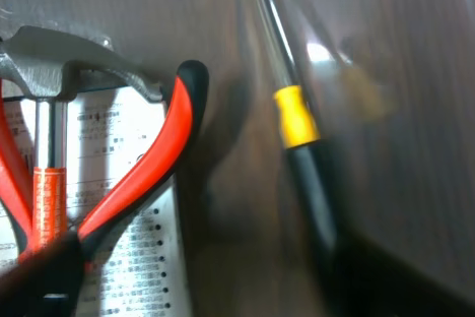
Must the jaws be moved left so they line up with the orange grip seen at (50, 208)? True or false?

True

